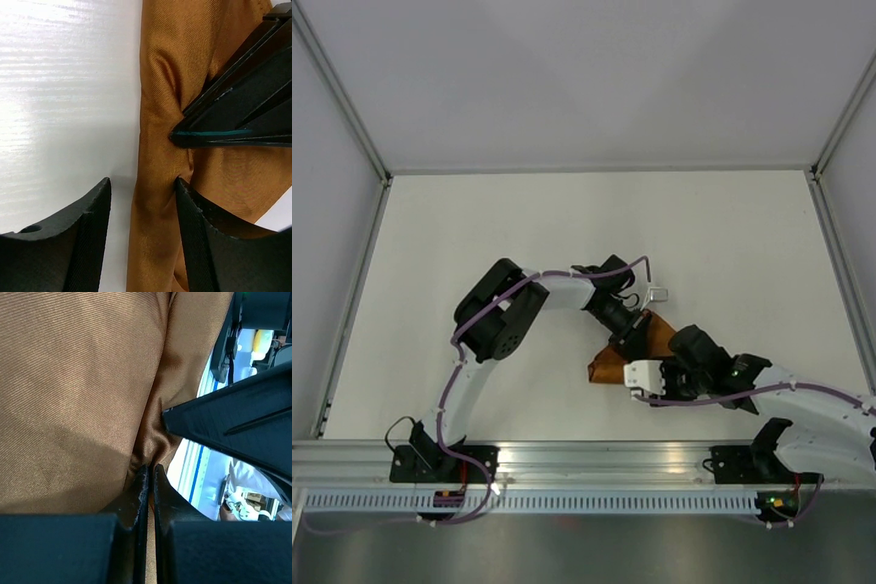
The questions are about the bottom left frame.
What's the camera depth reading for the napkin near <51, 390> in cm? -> The camera is 8.6 cm from the napkin near <51, 390>.
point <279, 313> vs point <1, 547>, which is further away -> The more distant is point <279, 313>.
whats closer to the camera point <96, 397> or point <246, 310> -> Point <96, 397>, it seems.
